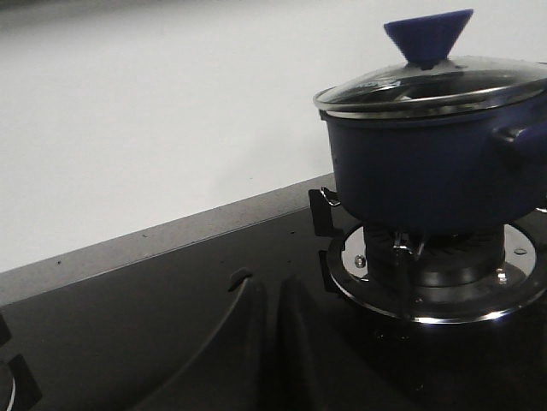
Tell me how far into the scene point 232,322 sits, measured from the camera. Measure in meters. approx. 0.082 m
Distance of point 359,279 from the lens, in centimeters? approx. 34.6 cm
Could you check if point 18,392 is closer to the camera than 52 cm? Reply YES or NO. YES
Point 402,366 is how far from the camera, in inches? approx. 10.5 in
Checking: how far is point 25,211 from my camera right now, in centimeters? approx. 51.3 cm
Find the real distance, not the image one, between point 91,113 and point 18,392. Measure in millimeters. approx. 303 mm
